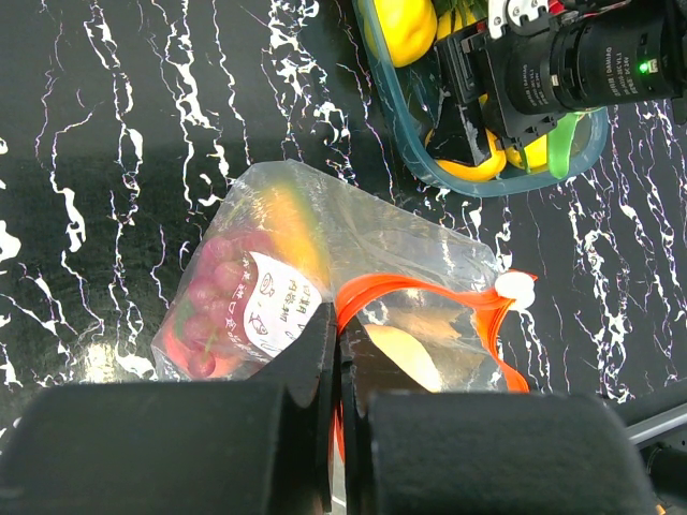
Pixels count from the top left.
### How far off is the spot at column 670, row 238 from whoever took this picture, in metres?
The depth is 0.57 m.

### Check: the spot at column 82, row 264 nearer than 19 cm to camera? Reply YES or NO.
NO

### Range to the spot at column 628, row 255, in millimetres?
About 540 mm from the camera.

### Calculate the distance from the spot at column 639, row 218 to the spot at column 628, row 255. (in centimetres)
Around 6 cm.

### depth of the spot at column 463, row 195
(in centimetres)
It's about 46 cm away.

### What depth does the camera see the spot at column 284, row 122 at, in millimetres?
Depth: 406 mm.

